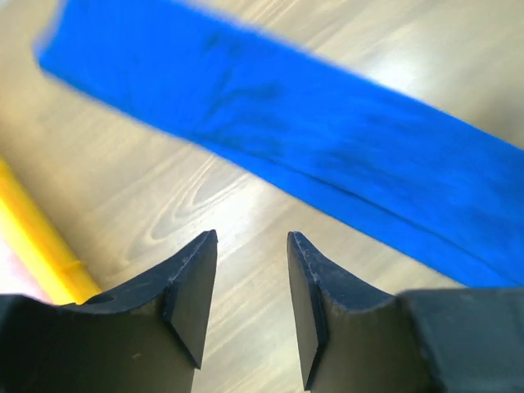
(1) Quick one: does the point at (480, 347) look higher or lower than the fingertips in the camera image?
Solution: Lower.
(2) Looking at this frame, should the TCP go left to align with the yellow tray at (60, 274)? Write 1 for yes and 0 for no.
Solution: 1
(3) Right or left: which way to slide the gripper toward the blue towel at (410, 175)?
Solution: Right.
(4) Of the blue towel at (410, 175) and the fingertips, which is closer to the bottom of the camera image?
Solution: The fingertips.
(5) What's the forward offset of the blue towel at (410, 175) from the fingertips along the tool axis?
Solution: 13.5 centimetres.
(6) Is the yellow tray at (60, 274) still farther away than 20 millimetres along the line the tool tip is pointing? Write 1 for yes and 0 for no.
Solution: 1
